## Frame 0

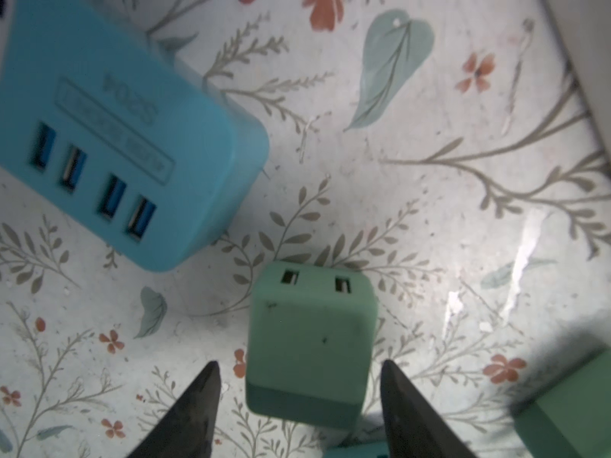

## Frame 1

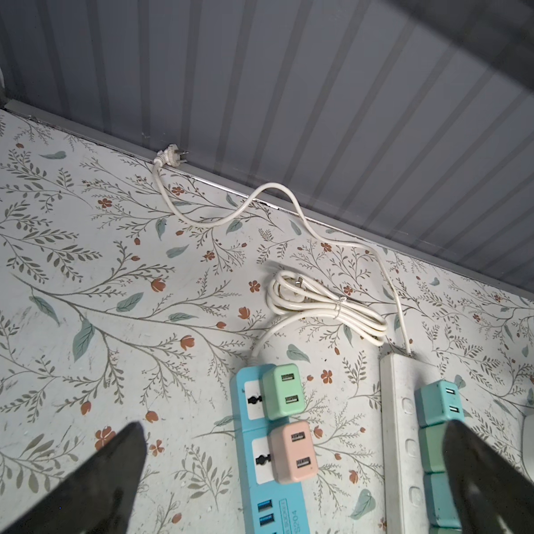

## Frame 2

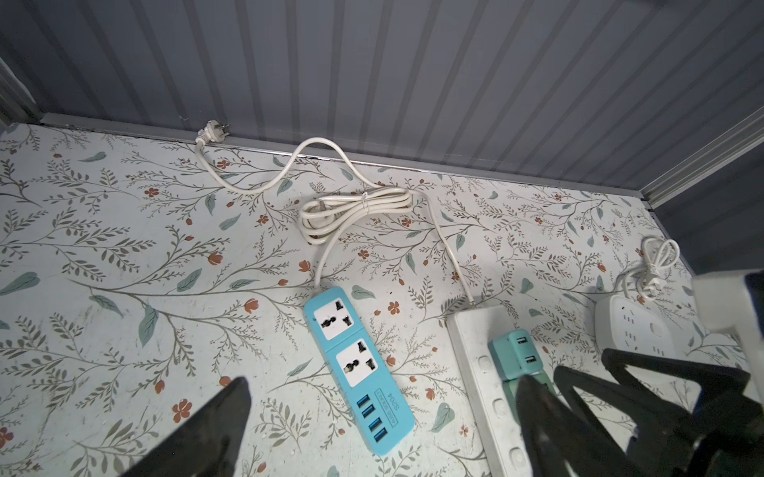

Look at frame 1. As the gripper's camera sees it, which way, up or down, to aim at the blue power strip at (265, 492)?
It's down.
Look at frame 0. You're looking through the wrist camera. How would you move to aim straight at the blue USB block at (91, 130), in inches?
Adjust 2.1 in to the left and 3.1 in up.
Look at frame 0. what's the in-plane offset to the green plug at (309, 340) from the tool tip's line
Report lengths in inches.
Shift it 0.1 in to the right and 0.9 in up.
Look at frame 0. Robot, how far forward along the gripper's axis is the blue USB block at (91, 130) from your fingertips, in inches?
0.3 in in the pointing direction.
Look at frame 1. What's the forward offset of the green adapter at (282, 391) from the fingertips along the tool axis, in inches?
5.3 in in the pointing direction.
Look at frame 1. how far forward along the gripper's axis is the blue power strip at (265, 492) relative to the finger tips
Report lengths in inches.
Around 3.7 in to go.
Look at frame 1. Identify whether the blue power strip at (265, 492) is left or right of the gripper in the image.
I'm going with left.
